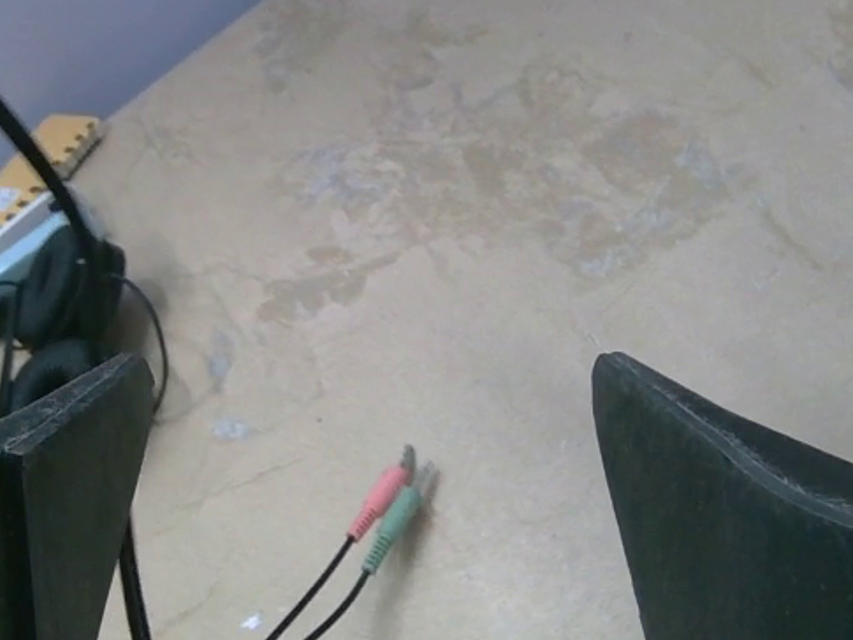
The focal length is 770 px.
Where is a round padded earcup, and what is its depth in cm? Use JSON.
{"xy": [60, 361], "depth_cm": 35.5}
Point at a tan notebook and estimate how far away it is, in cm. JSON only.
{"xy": [65, 136], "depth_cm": 55.8}
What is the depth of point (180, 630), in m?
0.292
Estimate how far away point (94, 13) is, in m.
0.586
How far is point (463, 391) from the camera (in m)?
0.300
